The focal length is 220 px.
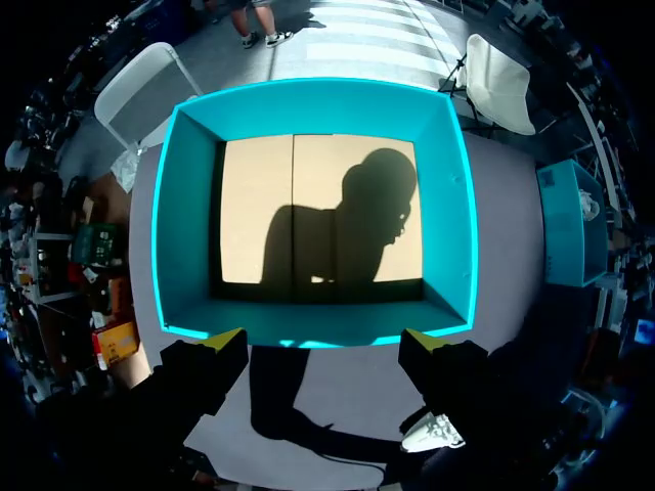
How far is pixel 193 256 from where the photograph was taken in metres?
0.285

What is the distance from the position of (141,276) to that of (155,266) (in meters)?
0.235

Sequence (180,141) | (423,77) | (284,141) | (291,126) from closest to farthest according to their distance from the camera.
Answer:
1. (180,141)
2. (291,126)
3. (284,141)
4. (423,77)

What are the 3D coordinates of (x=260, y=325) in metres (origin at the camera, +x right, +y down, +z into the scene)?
(-0.077, 0.089, 0.237)

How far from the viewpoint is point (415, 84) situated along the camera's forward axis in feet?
3.763

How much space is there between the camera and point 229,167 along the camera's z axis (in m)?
0.328

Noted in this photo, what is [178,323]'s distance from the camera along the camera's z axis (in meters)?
0.209

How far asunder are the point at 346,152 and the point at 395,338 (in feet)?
0.937

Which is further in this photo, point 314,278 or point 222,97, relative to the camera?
point 314,278

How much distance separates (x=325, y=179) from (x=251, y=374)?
370 millimetres

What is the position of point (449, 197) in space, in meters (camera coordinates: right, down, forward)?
(0.161, -0.068, 0.242)

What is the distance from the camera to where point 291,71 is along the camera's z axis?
112.0cm

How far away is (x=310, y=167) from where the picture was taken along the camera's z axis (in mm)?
331

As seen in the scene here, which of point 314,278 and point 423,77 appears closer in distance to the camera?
point 314,278

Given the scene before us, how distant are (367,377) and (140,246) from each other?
524 mm

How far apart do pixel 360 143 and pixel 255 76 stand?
144.0 centimetres

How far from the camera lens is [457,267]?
0.751ft

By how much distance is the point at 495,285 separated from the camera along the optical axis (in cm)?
34.2

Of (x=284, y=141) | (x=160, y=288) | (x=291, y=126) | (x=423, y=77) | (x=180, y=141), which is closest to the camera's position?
(x=160, y=288)

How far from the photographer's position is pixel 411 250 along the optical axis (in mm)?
335

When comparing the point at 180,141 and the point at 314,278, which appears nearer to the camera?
the point at 180,141

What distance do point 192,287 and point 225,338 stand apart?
24.7cm

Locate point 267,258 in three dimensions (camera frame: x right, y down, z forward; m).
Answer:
(-0.090, 0.012, 0.331)
